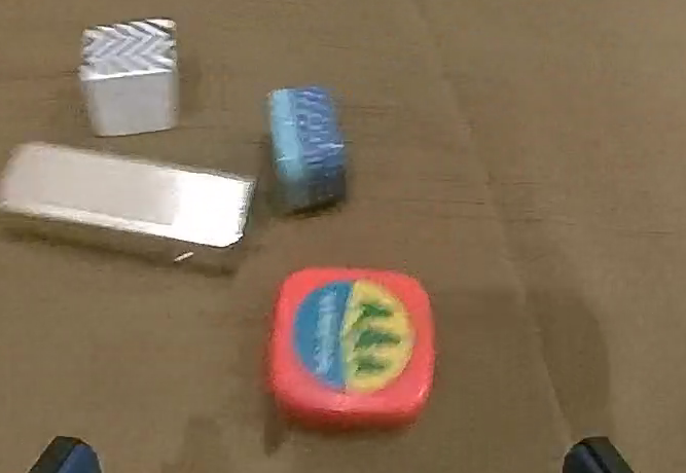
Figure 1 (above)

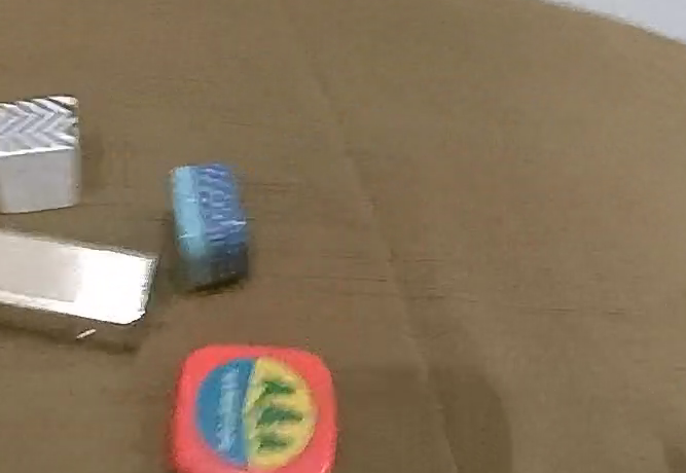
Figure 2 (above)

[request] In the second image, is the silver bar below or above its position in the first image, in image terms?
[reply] Below
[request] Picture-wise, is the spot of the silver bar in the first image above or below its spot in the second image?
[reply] Above
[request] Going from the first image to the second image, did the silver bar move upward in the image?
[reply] No
